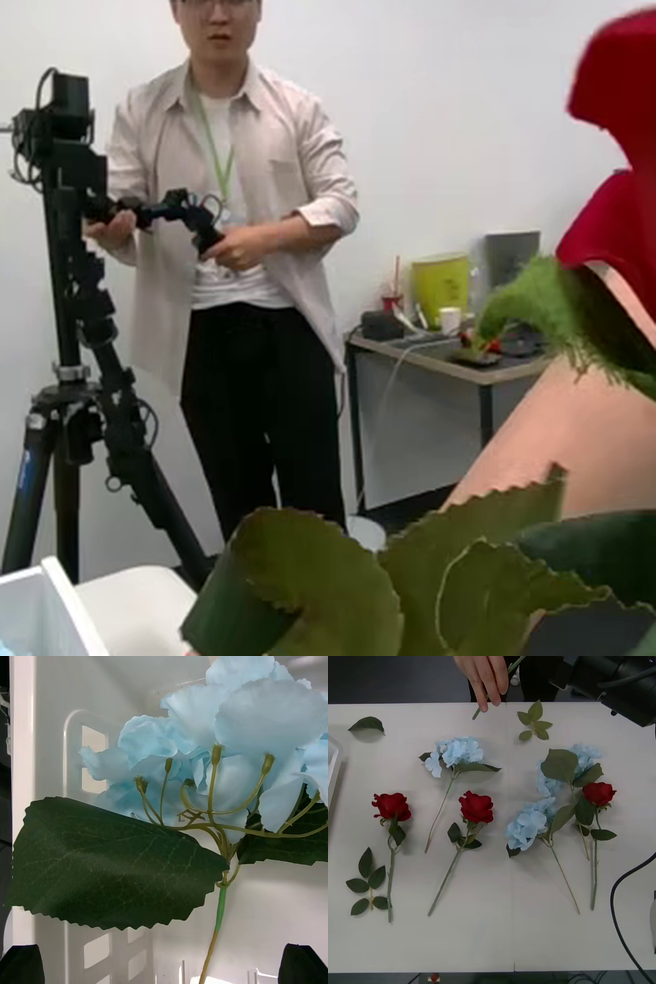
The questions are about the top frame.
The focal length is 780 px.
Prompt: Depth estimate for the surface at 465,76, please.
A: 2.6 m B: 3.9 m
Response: A

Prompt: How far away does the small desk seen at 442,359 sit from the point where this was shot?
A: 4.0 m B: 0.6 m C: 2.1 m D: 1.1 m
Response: C

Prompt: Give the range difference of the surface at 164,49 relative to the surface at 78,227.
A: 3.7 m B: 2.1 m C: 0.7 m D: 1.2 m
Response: D

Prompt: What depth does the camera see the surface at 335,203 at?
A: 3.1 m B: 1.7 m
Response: B

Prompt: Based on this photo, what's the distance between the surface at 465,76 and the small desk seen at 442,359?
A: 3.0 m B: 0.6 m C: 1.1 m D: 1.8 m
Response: C

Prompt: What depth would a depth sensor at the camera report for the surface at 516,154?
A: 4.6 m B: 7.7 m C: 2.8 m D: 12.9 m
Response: C

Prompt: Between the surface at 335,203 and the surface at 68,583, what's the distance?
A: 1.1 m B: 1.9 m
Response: A

